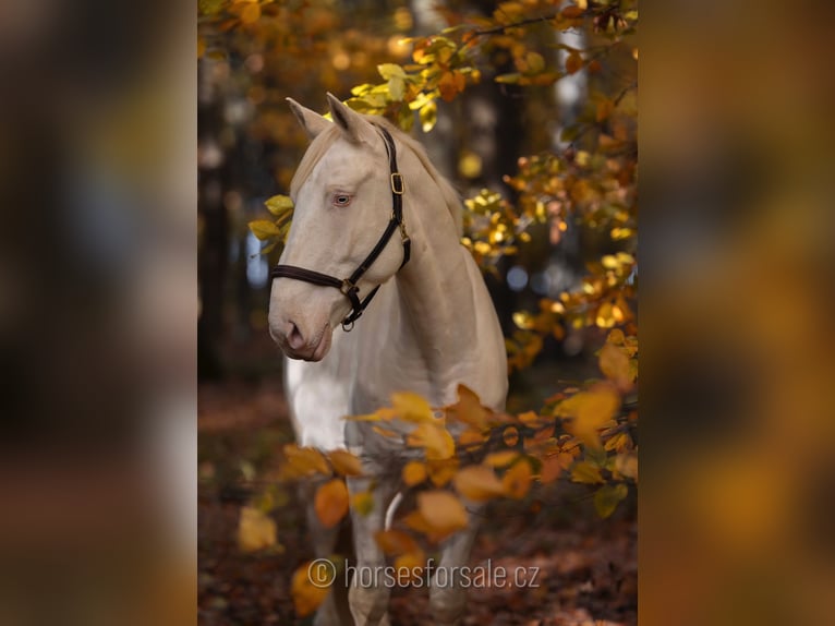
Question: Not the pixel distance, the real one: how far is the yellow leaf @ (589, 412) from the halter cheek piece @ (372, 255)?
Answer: Around 901 millimeters, point to point.

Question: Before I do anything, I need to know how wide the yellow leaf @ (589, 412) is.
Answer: Best guess: 54 millimeters.

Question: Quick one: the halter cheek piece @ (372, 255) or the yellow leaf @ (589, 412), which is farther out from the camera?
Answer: The halter cheek piece is the more distant one.

